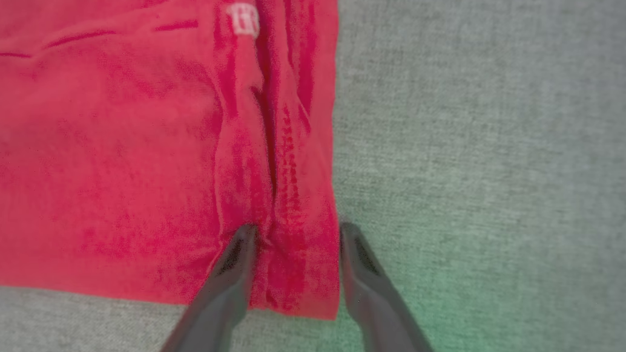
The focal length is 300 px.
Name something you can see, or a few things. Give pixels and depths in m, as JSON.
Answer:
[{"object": "garment", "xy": [55, 145], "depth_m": 0.096}]

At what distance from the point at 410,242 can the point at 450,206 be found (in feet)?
0.056

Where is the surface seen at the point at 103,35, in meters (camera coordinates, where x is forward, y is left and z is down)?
(0.096, 0.071, -0.048)

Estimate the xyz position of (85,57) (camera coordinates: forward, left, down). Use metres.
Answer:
(0.097, 0.079, -0.041)

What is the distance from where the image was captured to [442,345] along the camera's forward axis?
0.098 metres

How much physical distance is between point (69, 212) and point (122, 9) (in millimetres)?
74

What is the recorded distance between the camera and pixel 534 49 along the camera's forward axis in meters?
0.103

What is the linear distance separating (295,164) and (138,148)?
0.054 metres

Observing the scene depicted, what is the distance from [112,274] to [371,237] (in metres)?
0.089

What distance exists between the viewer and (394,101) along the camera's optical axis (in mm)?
101

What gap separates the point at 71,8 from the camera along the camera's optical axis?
99mm

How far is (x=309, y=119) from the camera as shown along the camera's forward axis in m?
0.098

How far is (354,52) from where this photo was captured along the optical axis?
10.1 centimetres

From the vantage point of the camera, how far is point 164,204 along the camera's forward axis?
0.098 metres

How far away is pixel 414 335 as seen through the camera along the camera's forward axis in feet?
0.225
